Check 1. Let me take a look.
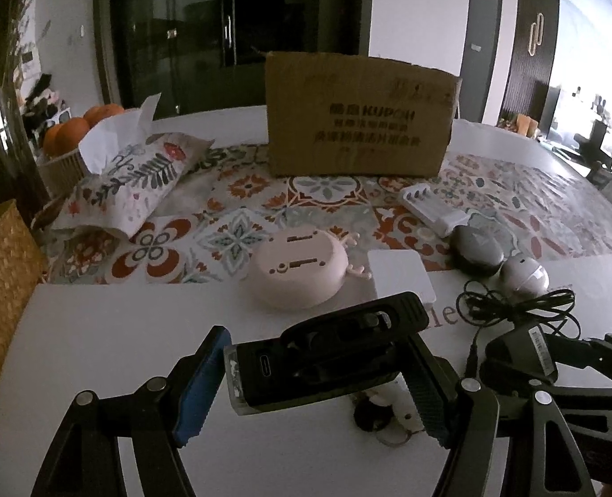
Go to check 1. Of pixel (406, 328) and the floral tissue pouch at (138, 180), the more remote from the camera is the floral tissue pouch at (138, 180).
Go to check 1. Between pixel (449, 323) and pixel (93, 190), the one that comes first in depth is pixel (449, 323).
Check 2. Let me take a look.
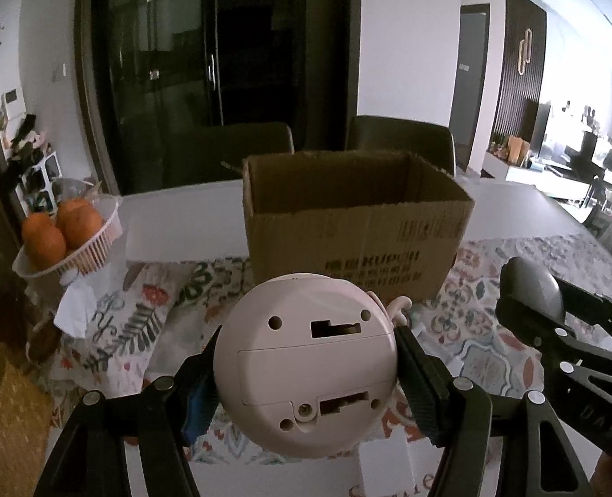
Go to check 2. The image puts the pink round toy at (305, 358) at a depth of 3 inches.
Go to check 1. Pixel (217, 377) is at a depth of 4 inches.
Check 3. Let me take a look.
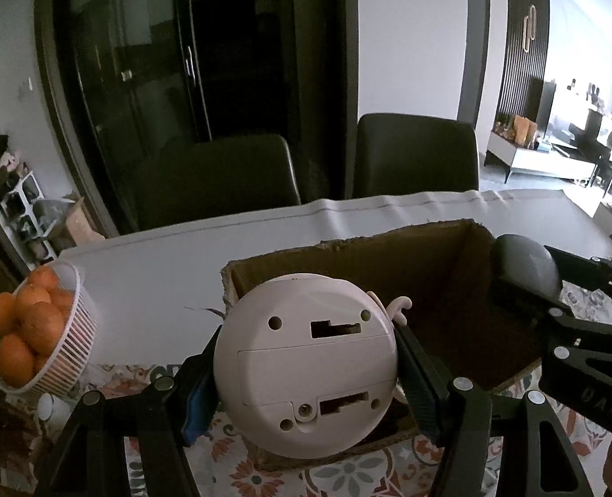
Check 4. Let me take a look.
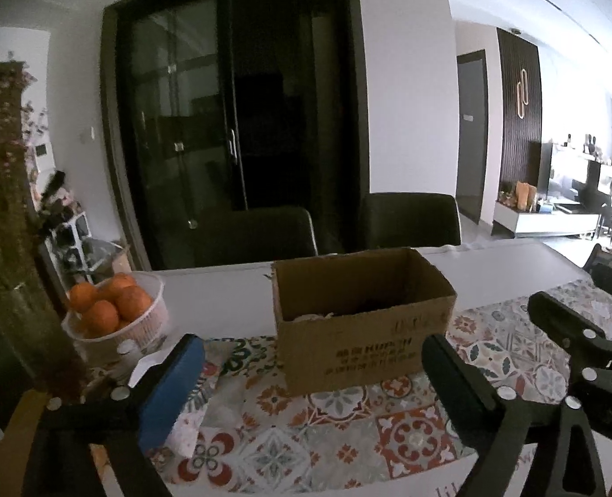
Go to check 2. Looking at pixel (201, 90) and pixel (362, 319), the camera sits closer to pixel (362, 319).
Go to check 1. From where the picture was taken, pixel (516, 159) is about 19 inches away.
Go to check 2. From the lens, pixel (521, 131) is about 82 inches away.
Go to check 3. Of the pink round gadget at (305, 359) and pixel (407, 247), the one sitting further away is pixel (407, 247).
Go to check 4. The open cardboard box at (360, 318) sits 12 inches from the camera.
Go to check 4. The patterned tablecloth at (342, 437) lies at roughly 11 inches from the camera.
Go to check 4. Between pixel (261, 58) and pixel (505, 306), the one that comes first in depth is pixel (505, 306).
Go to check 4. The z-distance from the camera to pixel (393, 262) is 17 inches.
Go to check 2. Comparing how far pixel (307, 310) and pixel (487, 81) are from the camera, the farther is pixel (487, 81).
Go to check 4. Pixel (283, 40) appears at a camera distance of 50 inches.
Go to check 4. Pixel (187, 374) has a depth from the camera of 4 inches.
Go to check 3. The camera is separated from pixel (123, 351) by 12 inches.
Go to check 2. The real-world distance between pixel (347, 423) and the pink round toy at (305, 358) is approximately 1 inch.
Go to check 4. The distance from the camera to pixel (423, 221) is 36 inches.
